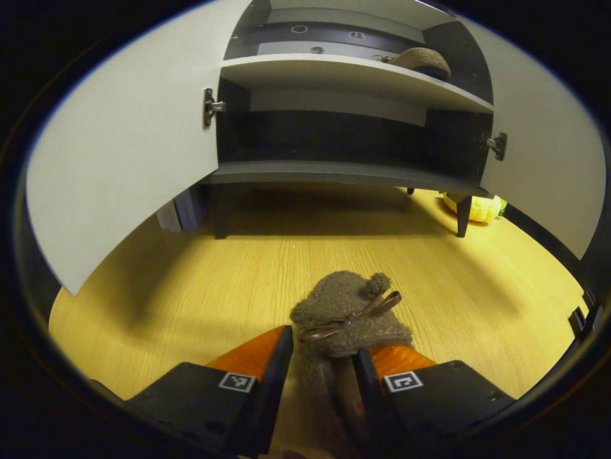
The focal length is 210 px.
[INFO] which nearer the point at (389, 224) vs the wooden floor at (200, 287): wooden floor at (200, 287)
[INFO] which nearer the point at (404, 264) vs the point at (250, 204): point at (404, 264)
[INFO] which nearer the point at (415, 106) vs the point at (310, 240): point at (310, 240)
